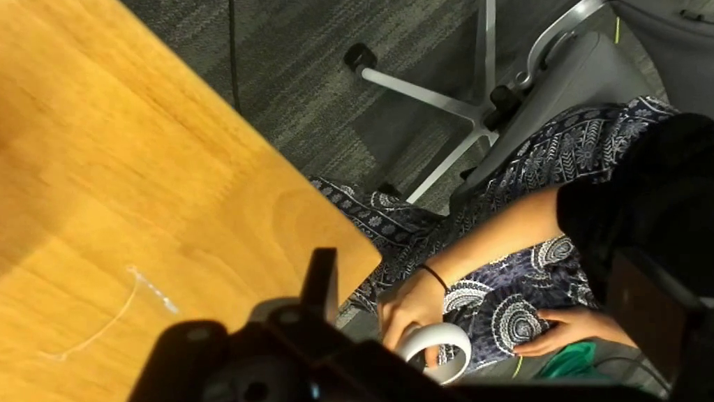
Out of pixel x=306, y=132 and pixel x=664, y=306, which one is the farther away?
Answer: pixel x=306, y=132
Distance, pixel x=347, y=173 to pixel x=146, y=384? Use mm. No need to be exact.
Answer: 1324 mm
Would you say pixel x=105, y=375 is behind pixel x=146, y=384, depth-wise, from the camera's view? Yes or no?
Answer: yes
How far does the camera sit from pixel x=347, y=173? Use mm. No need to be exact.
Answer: 1413 mm
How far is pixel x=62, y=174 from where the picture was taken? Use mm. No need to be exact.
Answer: 212 mm
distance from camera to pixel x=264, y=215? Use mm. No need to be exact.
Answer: 262 mm
